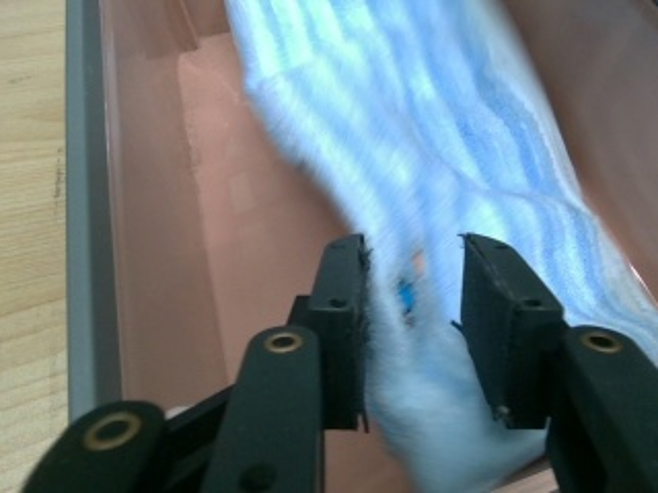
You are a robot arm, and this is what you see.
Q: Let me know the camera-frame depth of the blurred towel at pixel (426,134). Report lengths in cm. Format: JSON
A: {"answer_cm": 19.0}
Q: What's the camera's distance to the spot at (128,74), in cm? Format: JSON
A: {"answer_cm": 15.5}
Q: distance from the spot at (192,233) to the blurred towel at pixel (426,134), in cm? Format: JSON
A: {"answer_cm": 10.5}
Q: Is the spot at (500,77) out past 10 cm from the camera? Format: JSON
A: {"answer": true}
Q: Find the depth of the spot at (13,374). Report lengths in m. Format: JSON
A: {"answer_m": 0.177}
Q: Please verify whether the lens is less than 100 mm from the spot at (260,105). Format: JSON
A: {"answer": false}
